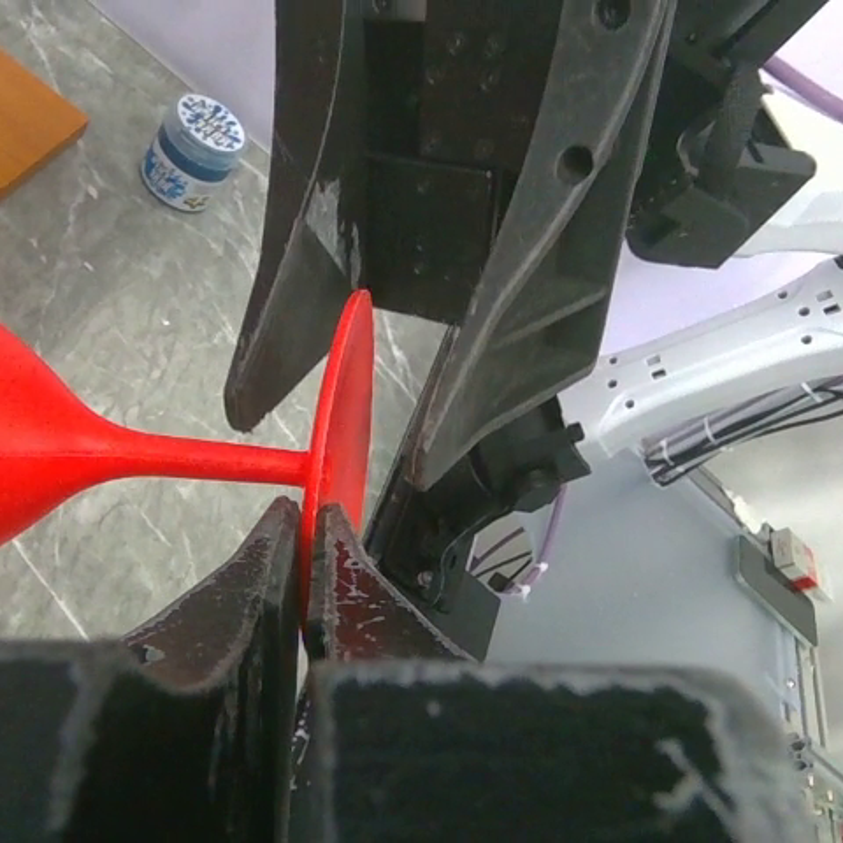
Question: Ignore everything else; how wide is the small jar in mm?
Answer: 62 millimeters

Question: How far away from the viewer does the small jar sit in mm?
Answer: 581 millimeters

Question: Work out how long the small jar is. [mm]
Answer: 88 millimeters

